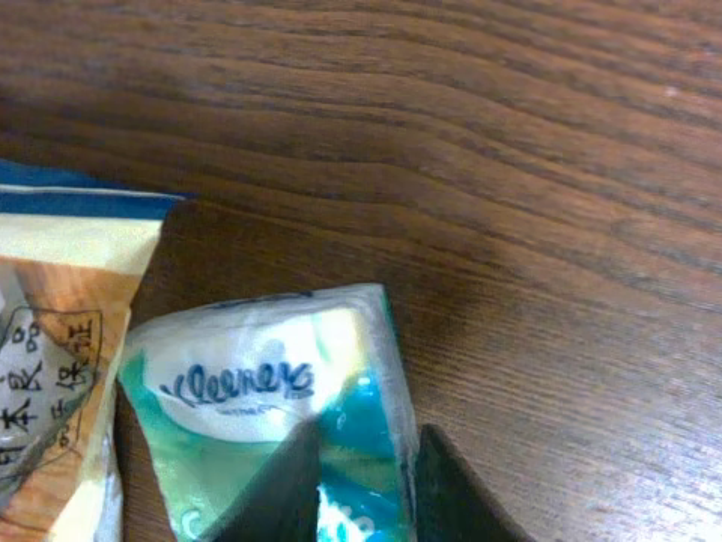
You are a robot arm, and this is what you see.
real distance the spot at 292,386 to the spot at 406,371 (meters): 0.030
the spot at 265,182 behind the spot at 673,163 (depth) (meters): 0.022
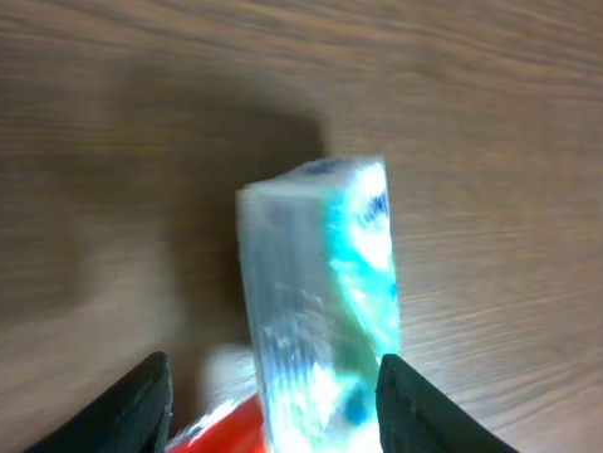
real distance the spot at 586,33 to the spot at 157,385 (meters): 0.248
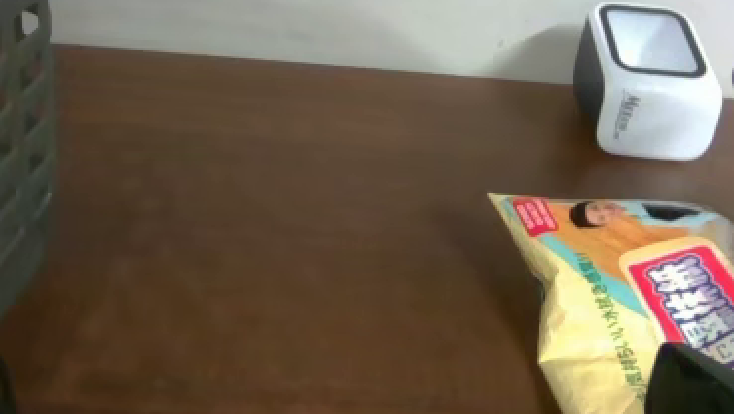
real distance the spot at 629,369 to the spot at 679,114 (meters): 0.276
